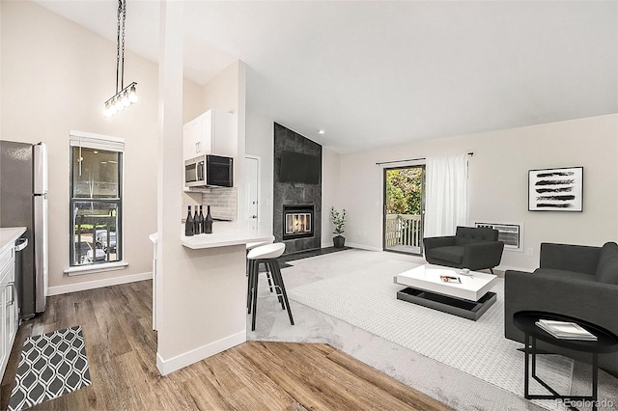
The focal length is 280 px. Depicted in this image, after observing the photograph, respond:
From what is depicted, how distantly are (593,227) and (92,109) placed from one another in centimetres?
725

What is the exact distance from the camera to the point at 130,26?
141 inches

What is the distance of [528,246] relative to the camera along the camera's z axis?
4.70 m

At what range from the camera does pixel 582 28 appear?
2580mm

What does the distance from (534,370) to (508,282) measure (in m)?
0.61

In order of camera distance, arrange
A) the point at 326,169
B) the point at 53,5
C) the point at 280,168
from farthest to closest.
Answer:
the point at 326,169
the point at 280,168
the point at 53,5

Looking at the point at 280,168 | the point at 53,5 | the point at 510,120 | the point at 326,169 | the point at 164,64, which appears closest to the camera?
the point at 164,64

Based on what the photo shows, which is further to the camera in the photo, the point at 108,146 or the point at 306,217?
the point at 306,217

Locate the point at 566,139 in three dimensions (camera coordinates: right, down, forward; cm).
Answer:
(392, -101, 433)

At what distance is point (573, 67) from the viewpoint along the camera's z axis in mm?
3088

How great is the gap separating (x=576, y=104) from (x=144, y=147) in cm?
615

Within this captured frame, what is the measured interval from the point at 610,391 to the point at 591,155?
3758 millimetres

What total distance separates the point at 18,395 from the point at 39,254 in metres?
1.66

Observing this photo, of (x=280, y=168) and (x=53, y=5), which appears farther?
(x=280, y=168)

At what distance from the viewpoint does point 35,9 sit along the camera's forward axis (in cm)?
344

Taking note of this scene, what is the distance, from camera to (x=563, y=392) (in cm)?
179

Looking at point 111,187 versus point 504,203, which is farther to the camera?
point 504,203

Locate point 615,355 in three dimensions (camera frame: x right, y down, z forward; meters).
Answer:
(1.85, 0.91, 1.72)

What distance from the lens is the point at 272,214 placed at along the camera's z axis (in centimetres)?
609

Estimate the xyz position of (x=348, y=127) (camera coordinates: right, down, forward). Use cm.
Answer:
(78, -156, 570)

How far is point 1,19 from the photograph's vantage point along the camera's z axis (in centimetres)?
325

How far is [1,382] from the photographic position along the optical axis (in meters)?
1.83

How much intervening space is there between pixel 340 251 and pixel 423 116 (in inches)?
137
